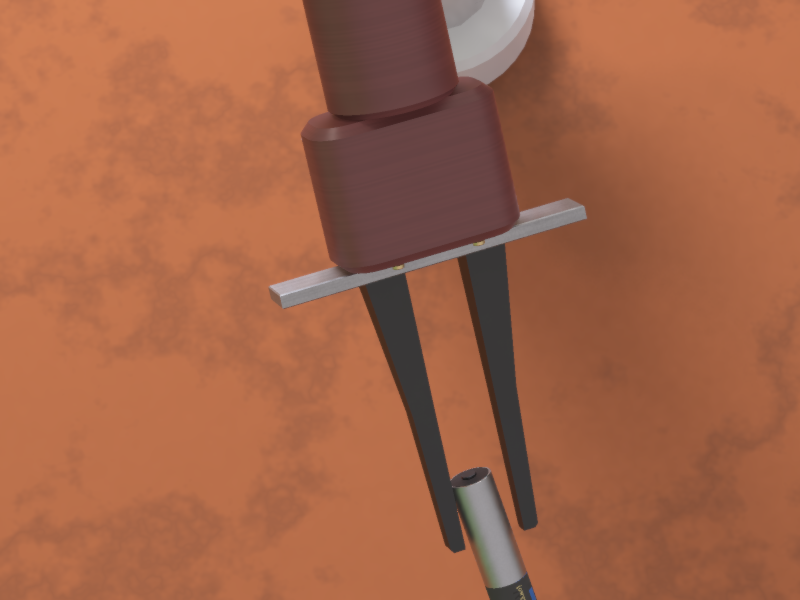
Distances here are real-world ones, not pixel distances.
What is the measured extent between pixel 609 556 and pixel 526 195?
20.3 centimetres

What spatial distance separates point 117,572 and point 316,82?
0.290m

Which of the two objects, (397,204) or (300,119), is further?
(300,119)

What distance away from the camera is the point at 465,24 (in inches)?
63.71

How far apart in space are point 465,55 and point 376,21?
0.435 metres

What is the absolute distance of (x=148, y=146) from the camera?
1.631 meters

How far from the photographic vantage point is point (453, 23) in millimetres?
1614

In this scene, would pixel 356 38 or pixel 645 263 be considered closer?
pixel 356 38

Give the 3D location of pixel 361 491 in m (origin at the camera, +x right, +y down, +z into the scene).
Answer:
(-0.019, 0.096, 1.552)

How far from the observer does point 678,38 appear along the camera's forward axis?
5.422 ft

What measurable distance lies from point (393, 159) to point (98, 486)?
0.415 m

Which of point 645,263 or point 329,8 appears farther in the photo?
point 645,263

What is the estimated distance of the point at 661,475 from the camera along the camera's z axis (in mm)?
1553

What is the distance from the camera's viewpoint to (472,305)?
1241 millimetres

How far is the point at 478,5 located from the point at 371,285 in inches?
16.82

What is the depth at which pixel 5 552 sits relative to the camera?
1.541m

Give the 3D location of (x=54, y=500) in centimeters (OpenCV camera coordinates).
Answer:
(-17.3, 10.1, 155.2)

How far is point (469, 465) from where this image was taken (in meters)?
1.557

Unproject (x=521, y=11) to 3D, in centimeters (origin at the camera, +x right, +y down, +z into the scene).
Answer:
(6.4, -15.1, 162.1)

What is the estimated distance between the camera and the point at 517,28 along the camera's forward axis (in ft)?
5.314

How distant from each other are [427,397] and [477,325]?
0.035m
